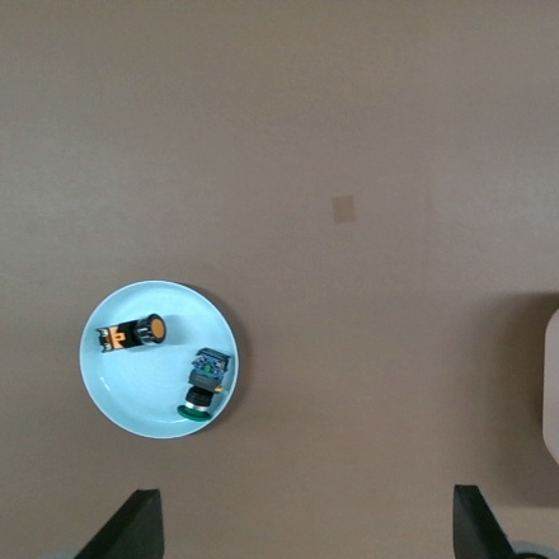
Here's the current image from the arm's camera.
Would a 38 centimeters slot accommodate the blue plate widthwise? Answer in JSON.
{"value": true}
